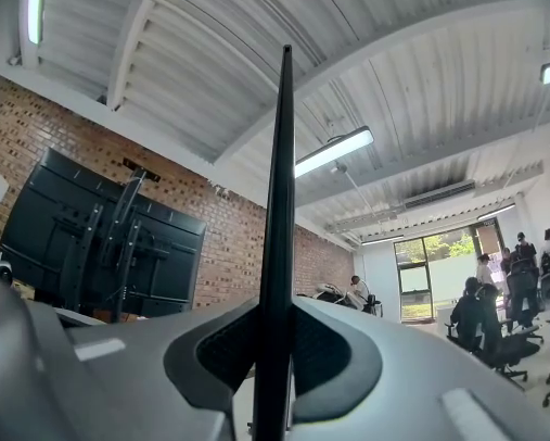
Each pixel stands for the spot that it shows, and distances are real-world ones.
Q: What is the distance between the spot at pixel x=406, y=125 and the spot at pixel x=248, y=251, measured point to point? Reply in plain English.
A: About 7.5 feet.
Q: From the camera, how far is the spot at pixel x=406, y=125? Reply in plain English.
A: Somewhere near 4.2 feet.
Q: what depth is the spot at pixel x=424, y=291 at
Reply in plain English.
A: Roughly 9.8 feet.
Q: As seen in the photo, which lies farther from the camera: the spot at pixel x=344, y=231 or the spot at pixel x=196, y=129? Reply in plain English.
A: My answer is the spot at pixel x=344, y=231.
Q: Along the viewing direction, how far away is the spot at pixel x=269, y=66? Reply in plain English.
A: Around 3.3 feet.
